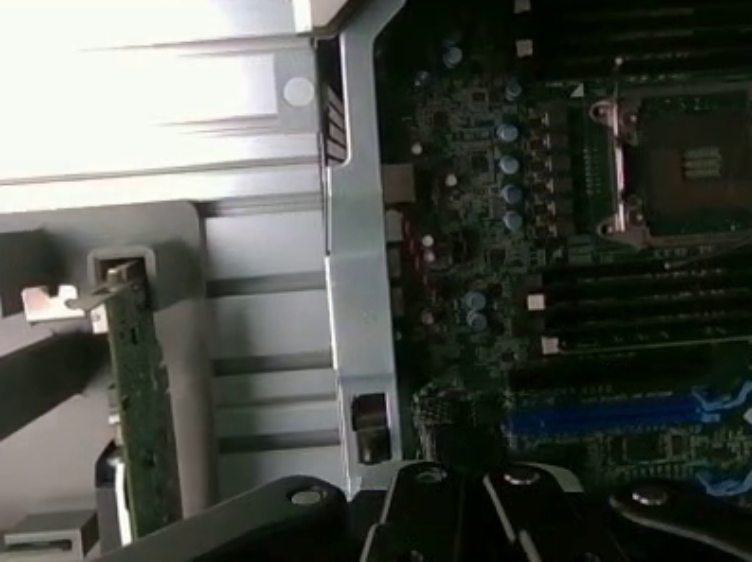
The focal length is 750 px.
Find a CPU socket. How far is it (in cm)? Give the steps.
Pixel: (699, 150)
Edge pixels: (688, 86), (698, 243)
Size in pixels = √((698 − 688)² + (243 − 86)²) = 157 px
Real size ≈ 7.5 cm
Depth = focal length × real size / size in pixels = 750 × 7.5 / 157 = 35.8 cm
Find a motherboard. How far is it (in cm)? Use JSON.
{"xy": [688, 199], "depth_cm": 35.3}
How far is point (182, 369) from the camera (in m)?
0.37
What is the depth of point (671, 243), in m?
0.35
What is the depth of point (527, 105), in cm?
35.2
